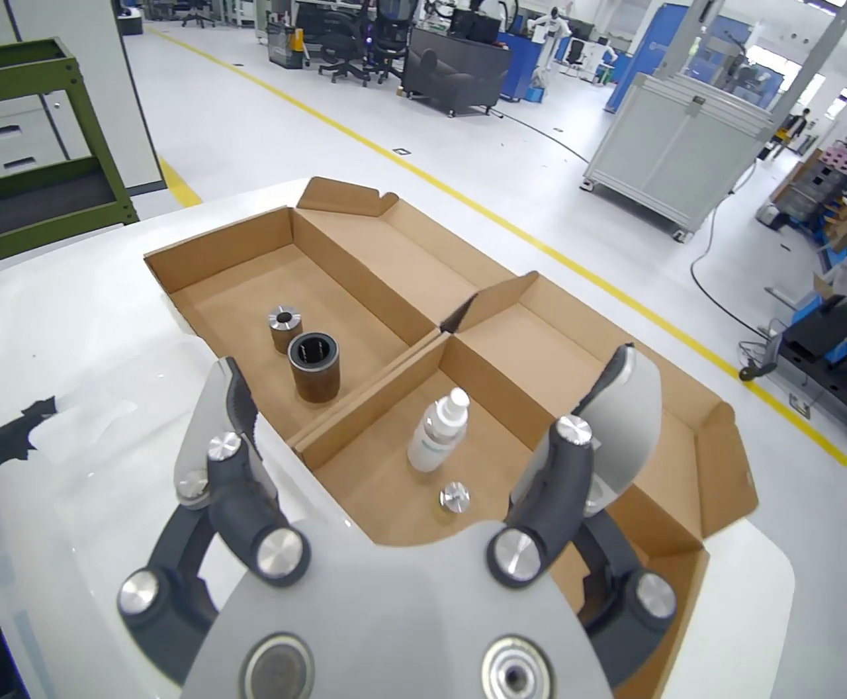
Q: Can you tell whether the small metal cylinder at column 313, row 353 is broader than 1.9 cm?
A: Yes
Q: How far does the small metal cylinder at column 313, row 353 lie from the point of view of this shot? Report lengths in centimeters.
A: The camera is separated from the small metal cylinder at column 313, row 353 by 34.6 cm.
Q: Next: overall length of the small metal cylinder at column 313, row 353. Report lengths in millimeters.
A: Based on the photo, the length of the small metal cylinder at column 313, row 353 is estimated at 81 mm.
